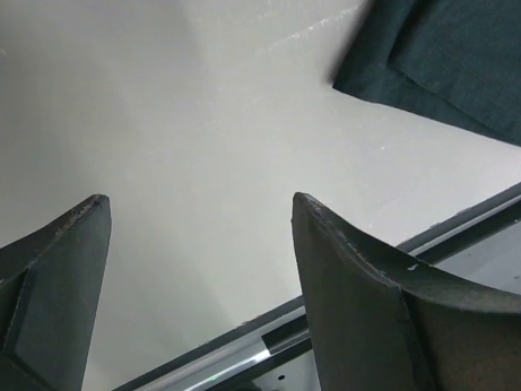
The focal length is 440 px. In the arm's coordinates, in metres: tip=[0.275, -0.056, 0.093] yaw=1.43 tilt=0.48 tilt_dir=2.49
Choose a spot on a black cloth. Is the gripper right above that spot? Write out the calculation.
Black cloth: pixel (451, 46)
Spot straight below the gripper: (160, 117)
Gap right in the image ≈ 0.159 m
Gap up in the image ≈ 0.027 m
Image right, in the arm's axes = (cos(yaw), sin(yaw)) = (cos(1.43), sin(1.43)) = (0.140, 0.990)
Image up, in the arm's axes = (-sin(yaw), cos(yaw)) = (-0.990, 0.140)
Move = gap right × image right + gap up × image up = 0.159 × (0.140, 0.990) + 0.027 × (-0.990, 0.140) = (-0.004, 0.161) m
Goal = tip + move = (0.275, -0.056) + (-0.004, 0.161) = (0.271, 0.105) m
Distance to move = √((-0.004)² + 0.161²) = 0.161 m
Lined up (within 0.02 m)? 0.161 ≥ 0.02, so no
